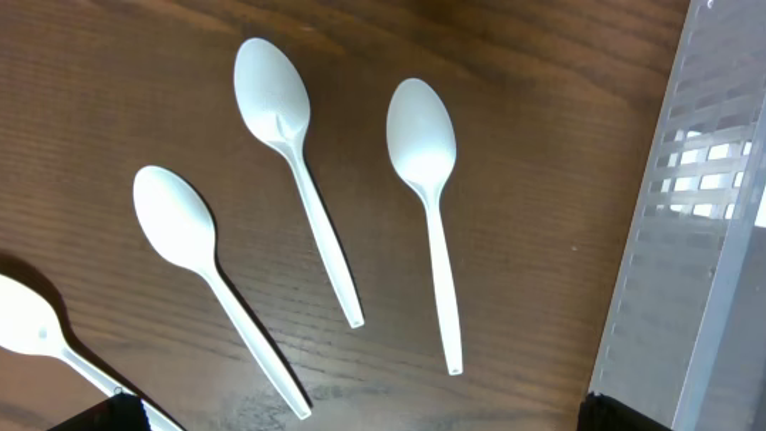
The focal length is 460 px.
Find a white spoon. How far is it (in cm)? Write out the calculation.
Location: (418, 123)
Opposite edges: (410, 78), (459, 373)
Apparent span = √((459 - 410)² + (373 - 78)²) = 299 px
True span ≈ 17.0 cm
Depth = focal length × true span / apparent span = 460 × 17.0 / 299 = 26.2 cm
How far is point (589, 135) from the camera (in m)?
0.26
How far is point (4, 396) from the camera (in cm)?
27.0
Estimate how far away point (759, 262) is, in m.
0.27
